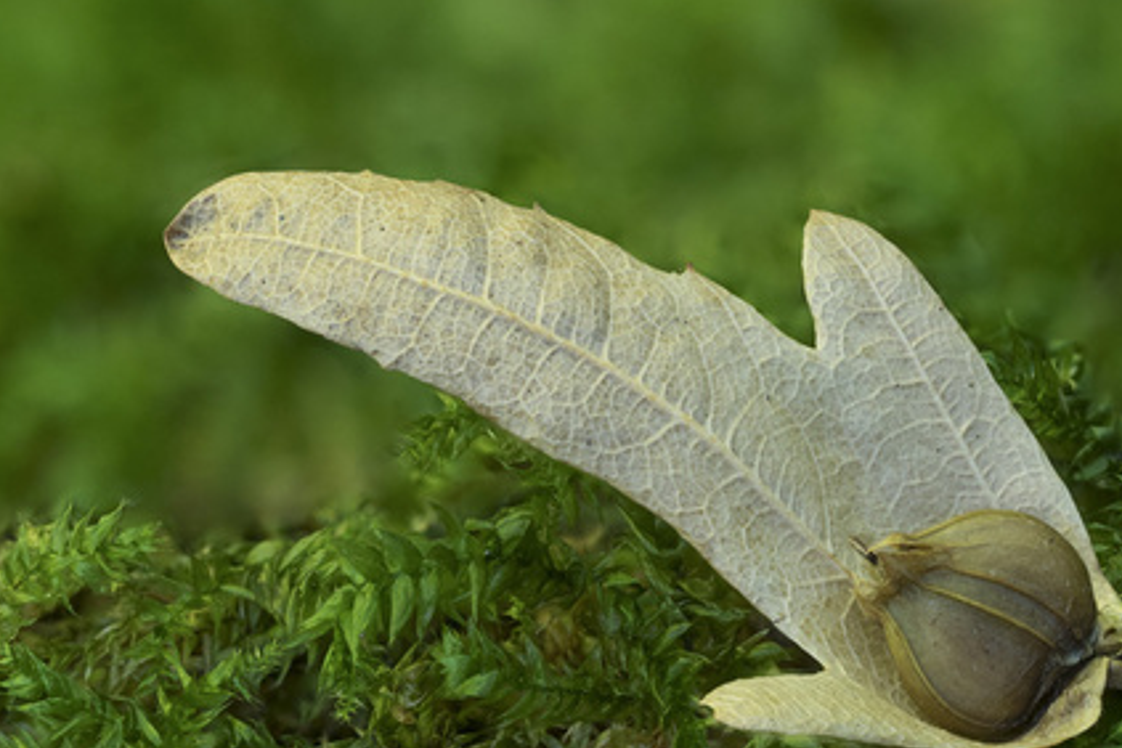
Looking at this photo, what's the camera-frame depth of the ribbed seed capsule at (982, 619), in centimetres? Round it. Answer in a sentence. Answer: The z-distance from the camera to the ribbed seed capsule at (982, 619) is 6 centimetres.
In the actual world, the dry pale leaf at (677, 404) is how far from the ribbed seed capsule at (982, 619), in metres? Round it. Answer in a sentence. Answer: The real-world distance between the dry pale leaf at (677, 404) and the ribbed seed capsule at (982, 619) is approximately 0.01 metres.
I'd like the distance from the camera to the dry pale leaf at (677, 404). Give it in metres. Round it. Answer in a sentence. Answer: From the lens, the dry pale leaf at (677, 404) is about 0.06 metres away.
